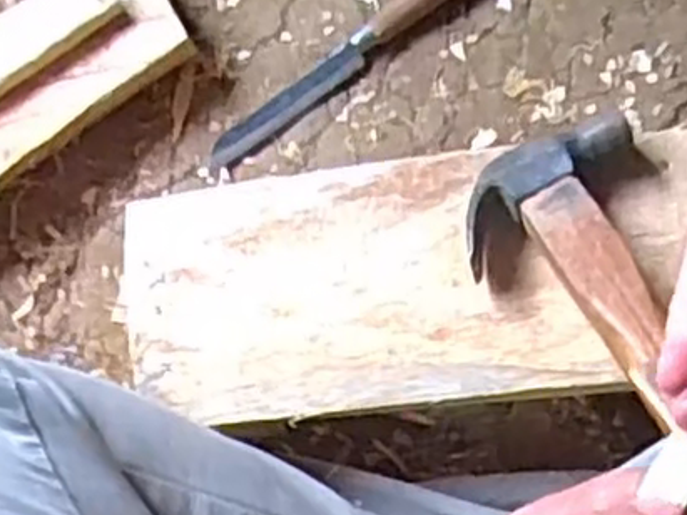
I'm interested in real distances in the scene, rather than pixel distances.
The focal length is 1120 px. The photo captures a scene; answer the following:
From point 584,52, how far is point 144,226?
29.0 cm

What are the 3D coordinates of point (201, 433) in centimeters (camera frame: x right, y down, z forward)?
(-6.2, 7.7, 48.5)

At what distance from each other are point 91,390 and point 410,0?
318 mm

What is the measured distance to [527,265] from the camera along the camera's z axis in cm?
50.5

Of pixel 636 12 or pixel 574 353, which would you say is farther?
pixel 636 12

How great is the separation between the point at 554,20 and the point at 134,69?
9.77 inches

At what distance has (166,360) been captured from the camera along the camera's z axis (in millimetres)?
518

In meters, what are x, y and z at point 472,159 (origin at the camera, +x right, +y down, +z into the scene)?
(0.061, -0.046, 0.530)

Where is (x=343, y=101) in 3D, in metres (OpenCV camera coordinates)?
(0.000, -0.092, 0.670)

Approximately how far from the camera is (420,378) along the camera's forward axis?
50.3 centimetres

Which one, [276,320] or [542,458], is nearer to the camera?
[276,320]

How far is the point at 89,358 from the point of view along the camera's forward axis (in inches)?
25.35

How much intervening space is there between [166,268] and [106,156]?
16.5cm

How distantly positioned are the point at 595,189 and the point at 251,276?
16.2 cm

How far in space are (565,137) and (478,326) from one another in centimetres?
9.2

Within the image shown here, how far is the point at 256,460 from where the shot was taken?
49.5cm

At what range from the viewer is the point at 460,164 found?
1.733ft

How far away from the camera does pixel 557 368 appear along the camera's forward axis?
49.7 centimetres

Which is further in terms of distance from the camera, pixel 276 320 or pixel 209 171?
pixel 209 171

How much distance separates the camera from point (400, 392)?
50.4 centimetres

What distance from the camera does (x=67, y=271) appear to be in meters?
0.660
